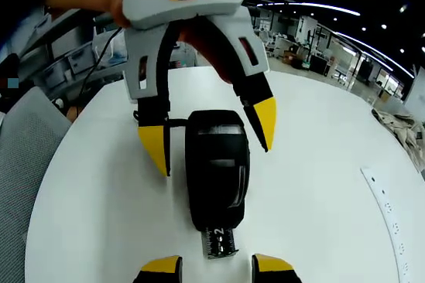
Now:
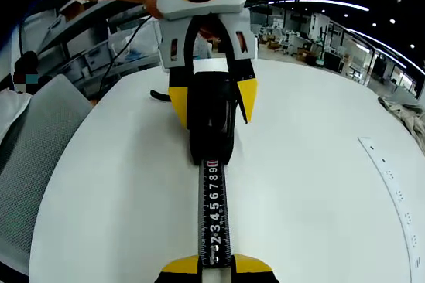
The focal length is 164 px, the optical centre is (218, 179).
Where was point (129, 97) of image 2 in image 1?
[109, 115]
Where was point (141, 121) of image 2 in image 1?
[123, 152]
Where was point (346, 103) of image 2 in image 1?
[344, 121]
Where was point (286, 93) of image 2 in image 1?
[286, 114]
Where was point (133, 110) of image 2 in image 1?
[114, 135]
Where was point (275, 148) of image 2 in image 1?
[281, 194]
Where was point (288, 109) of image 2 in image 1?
[290, 136]
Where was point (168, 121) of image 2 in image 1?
hidden
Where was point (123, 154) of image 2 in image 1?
[106, 199]
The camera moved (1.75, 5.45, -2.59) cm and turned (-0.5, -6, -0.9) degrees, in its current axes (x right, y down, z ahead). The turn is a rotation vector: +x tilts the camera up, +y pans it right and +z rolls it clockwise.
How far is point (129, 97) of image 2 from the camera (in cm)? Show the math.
Match in image 1: (109, 115)
Lens distortion: too large to triangulate
Depth ~ 30.6 cm
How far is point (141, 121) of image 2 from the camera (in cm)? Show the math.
Match in image 1: (123, 152)
Lens distortion: too large to triangulate
Depth ~ 23.8 cm
